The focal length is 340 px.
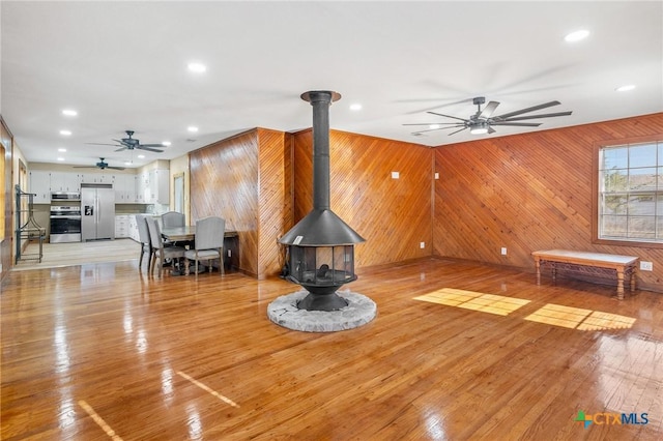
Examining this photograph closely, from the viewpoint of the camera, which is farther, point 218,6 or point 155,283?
point 155,283

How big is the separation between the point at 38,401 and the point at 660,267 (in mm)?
6986

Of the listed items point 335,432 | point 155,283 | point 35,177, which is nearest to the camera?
point 335,432

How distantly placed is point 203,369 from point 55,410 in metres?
0.87

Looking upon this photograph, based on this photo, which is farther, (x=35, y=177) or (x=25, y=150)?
(x=35, y=177)

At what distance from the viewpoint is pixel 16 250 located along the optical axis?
6906mm

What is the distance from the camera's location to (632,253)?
199 inches

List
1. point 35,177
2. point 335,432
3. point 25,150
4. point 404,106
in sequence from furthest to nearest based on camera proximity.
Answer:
1. point 35,177
2. point 25,150
3. point 404,106
4. point 335,432

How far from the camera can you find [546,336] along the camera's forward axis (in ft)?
10.5

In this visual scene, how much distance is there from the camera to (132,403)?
2.14m

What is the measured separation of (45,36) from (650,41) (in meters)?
4.71

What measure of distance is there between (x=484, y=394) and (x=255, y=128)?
16.2ft

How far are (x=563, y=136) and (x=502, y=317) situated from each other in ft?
12.2

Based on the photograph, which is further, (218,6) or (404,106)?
(404,106)

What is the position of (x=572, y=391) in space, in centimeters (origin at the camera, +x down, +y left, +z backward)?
(113, -158, -226)

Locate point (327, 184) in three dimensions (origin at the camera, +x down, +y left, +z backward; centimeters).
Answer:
(-42, 4, -404)

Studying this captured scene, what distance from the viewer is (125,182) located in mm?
11922

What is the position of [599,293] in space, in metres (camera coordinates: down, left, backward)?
(1.00, -3.68, -4.72)

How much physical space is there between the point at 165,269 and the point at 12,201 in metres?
2.83

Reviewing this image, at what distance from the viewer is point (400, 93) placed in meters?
3.95

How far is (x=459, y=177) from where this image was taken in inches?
284

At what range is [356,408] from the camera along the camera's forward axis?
2.09 m

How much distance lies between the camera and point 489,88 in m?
3.80
